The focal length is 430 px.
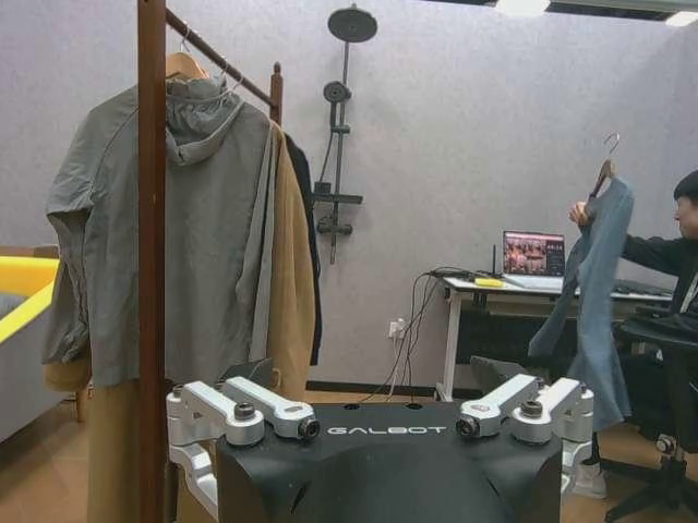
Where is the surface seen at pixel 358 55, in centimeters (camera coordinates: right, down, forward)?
(3.6, -113.6, 229.2)

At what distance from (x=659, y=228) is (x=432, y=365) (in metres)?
1.50

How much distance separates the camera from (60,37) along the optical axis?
227.7cm

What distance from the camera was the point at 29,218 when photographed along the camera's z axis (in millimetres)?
2378

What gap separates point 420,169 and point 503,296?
83.4 cm

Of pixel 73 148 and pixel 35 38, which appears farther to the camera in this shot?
pixel 35 38

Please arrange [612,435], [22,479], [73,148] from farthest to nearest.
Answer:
[612,435] → [22,479] → [73,148]

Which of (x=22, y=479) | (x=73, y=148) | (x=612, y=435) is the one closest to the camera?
(x=73, y=148)

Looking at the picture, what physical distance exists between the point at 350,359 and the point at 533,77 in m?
1.86

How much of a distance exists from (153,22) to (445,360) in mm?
2007

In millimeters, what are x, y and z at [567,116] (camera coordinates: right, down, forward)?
(1194, -834, 2360)

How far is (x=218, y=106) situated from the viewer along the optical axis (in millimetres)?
882

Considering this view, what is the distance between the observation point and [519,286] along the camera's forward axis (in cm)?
202.1

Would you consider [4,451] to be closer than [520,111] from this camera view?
Yes

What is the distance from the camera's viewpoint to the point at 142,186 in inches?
32.46

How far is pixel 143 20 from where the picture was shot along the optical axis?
2.535 feet

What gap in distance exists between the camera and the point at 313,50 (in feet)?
7.49

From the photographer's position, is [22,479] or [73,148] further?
[22,479]

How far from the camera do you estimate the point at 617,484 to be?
1.74 m

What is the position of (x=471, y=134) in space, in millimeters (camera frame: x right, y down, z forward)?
(660, -728, 2357)

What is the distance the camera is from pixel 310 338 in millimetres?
1052

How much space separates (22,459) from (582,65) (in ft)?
10.55

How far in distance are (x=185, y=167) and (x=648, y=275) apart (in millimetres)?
2571
